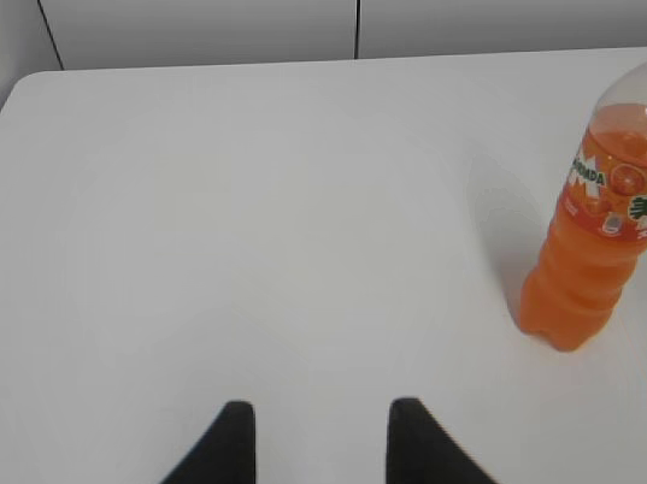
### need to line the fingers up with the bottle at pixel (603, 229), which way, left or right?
right

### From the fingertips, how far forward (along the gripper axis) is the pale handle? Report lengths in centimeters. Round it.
The camera can't see the pale handle from here.

